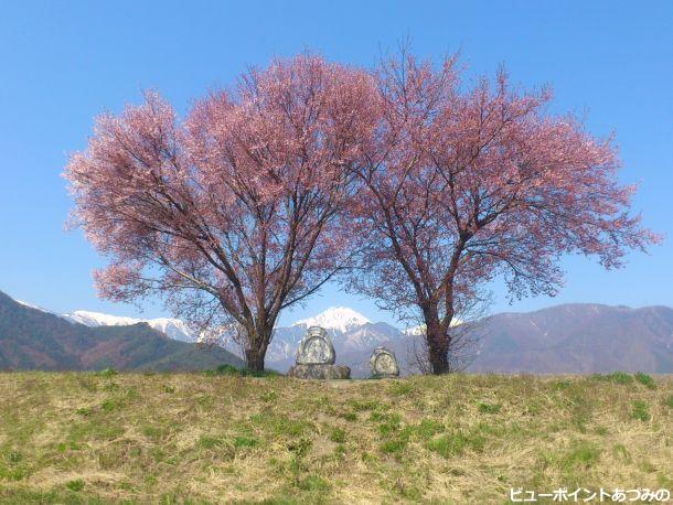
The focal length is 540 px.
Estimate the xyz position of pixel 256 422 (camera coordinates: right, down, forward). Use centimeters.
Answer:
(-261, 557, 1755)

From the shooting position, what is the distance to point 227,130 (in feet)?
84.4

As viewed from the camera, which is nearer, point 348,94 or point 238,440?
point 238,440

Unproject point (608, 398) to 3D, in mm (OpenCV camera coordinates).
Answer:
(9766, 5249, 19281)

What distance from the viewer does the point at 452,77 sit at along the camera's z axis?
28531 mm

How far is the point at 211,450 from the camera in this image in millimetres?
16047

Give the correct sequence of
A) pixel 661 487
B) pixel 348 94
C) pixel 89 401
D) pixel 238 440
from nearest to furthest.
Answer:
pixel 661 487
pixel 238 440
pixel 89 401
pixel 348 94

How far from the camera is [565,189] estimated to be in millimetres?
27453

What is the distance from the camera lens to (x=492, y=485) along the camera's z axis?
544 inches

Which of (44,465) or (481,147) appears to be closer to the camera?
(44,465)

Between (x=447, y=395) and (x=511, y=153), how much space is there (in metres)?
14.0

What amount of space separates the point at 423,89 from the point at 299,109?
22.7ft

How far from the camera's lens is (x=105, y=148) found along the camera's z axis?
1065 inches

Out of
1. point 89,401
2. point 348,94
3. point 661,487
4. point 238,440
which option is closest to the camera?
point 661,487

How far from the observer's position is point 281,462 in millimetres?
15289

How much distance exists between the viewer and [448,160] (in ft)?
91.4

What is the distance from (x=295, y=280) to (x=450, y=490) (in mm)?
15061

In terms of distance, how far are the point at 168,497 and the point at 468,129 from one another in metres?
21.5

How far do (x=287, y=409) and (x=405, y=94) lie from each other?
58.5ft

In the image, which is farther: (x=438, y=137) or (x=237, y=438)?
(x=438, y=137)

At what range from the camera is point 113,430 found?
17.1 meters

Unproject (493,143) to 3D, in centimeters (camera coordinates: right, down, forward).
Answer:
(818, -565, 2792)

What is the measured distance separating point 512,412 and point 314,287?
586 inches
